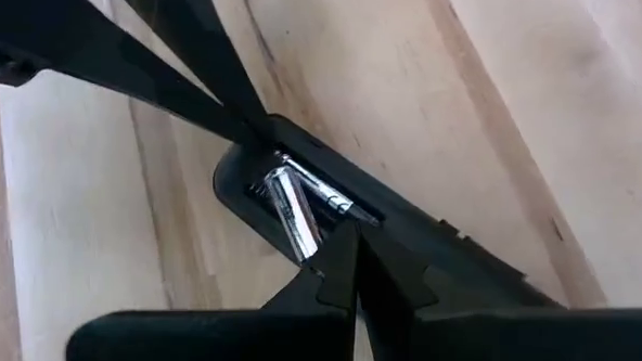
From the lens, the spot at (283, 99) is about fifteen centimetres away.
From the lens, the spot at (156, 88) is about nine centimetres away.
From the lens, the spot at (24, 298) is about fifteen centimetres away.
